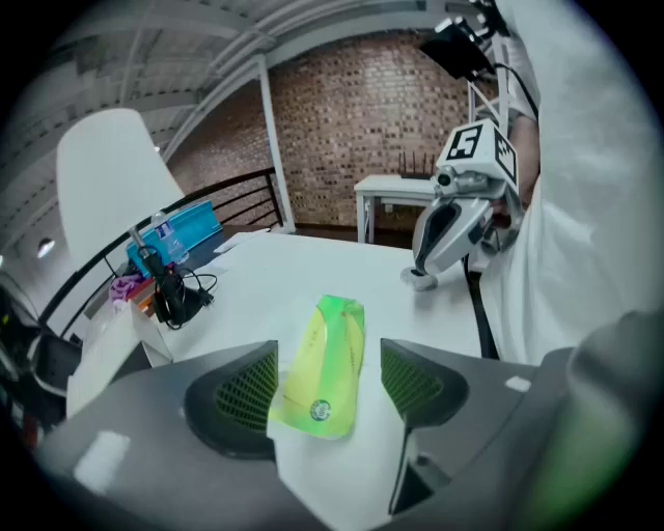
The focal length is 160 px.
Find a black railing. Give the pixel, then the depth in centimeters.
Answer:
(272, 193), 205.3 centimeters

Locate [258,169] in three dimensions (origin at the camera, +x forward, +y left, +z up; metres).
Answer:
(2.044, 1.103, 1.437)

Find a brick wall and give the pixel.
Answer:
(363, 115)

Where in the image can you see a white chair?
(105,177)

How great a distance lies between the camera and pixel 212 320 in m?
0.235

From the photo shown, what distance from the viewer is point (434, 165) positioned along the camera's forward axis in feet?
4.155

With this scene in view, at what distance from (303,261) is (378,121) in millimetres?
1771

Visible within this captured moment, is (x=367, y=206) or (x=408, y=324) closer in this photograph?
(x=408, y=324)

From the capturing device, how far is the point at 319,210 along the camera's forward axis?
2.134 m

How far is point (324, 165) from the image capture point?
1.723 meters

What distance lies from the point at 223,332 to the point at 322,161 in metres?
2.019

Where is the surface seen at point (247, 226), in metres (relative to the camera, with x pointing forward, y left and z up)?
(0.630, 0.369, 0.164)

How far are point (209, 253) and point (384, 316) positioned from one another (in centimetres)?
57.8

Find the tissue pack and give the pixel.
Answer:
[324, 364]

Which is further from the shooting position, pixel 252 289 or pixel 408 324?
pixel 252 289

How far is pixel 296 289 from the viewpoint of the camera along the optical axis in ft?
0.928

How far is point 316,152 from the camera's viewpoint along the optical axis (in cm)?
165.9

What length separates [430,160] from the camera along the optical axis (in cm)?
125.4

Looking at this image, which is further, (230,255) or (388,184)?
(388,184)

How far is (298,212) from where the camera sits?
2.285 meters

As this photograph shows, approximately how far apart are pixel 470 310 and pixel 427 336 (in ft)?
0.312
